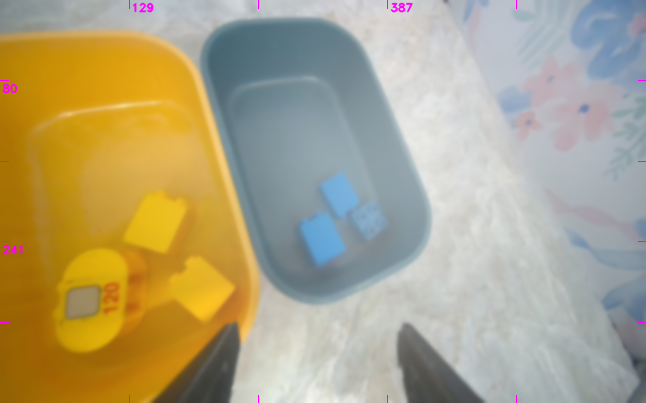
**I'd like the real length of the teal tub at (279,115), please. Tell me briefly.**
Around 24.3 centimeters, longest side.

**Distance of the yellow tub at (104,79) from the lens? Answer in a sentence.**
The depth is 19.5 centimeters.

